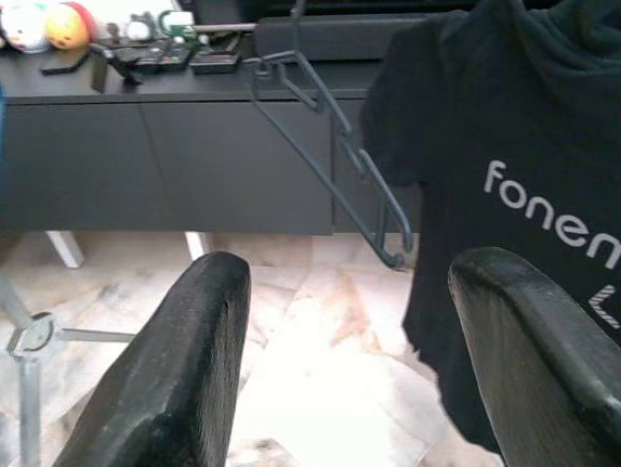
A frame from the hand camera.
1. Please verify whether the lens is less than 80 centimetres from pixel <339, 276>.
no
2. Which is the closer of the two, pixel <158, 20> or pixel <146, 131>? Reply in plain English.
Depth-wise, of pixel <158, 20> and pixel <146, 131>, the nearer is pixel <146, 131>.
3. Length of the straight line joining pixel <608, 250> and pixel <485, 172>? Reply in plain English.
The distance of pixel <608, 250> from pixel <485, 172> is about 13.4 centimetres.
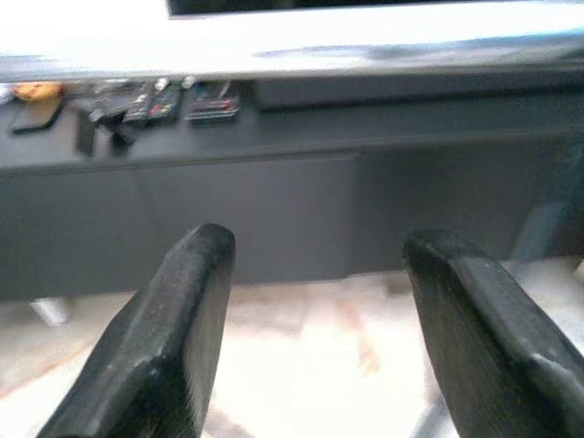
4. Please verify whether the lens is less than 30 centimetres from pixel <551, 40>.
yes
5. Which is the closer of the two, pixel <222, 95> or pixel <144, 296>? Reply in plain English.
Depth-wise, of pixel <222, 95> and pixel <144, 296>, the nearer is pixel <144, 296>.
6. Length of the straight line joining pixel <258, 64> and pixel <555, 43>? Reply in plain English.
The distance of pixel <258, 64> from pixel <555, 43> is about 10.4 centimetres.
